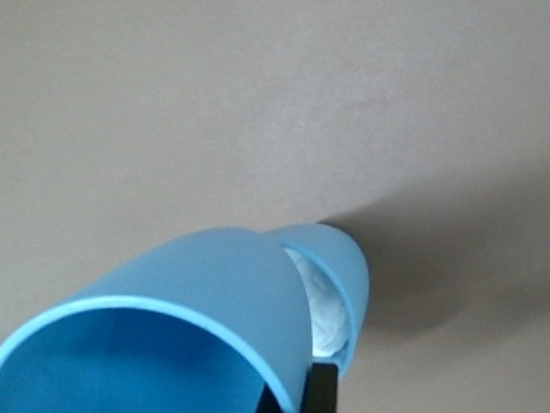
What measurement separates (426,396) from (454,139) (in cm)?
15.9

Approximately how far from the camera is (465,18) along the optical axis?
1.016ft

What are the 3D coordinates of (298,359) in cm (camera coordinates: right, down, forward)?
(0.6, 3.9, 14.8)

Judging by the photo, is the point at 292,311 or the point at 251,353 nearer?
the point at 251,353

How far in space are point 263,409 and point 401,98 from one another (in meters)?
0.234

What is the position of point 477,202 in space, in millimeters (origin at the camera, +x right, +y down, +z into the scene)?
(118, -2, 321)

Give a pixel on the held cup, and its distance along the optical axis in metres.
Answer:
(149,382), 0.196 metres

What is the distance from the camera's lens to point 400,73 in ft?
1.070

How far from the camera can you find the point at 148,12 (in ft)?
1.228

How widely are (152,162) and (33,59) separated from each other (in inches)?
4.42

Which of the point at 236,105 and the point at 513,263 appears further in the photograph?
the point at 236,105

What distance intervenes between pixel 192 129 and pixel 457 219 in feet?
0.579

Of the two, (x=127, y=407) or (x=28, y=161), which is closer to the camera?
(x=127, y=407)

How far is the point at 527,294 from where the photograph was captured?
0.318m

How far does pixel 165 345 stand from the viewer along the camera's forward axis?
0.680ft

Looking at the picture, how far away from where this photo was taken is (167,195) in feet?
1.271

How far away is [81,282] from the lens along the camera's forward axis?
0.419 metres

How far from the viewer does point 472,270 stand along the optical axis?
327mm
